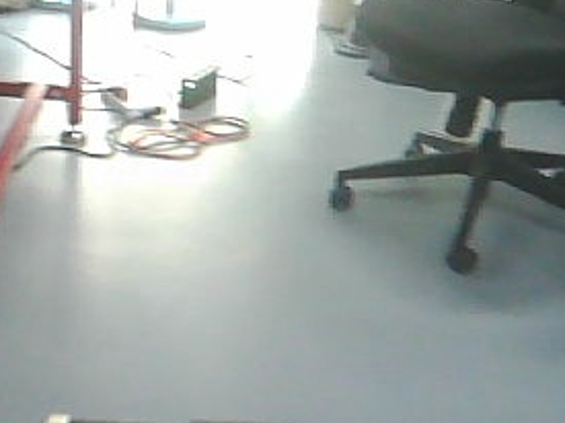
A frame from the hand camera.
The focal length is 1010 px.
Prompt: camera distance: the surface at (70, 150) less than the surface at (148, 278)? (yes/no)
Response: no

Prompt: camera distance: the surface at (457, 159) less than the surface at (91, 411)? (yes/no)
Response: no

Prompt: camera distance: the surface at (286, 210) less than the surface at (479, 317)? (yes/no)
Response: no

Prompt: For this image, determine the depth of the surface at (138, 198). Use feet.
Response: 7.8 ft

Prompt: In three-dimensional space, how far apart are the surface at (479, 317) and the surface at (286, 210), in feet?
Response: 1.8 ft

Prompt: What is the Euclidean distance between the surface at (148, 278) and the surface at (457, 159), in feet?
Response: 2.5 ft

